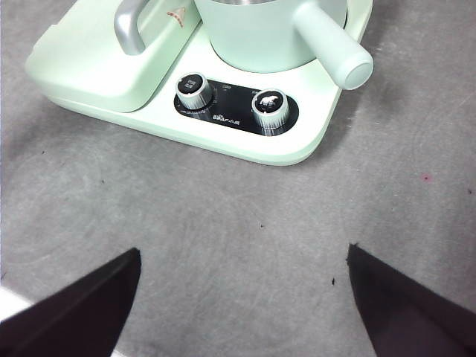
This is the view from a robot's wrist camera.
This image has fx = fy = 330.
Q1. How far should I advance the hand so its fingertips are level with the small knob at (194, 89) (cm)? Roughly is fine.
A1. 24 cm

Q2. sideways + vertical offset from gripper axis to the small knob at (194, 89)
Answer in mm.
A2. Left by 49 mm / up by 33 mm

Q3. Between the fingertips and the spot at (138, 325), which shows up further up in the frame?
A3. The fingertips

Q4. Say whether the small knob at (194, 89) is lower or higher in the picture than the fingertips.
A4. Higher

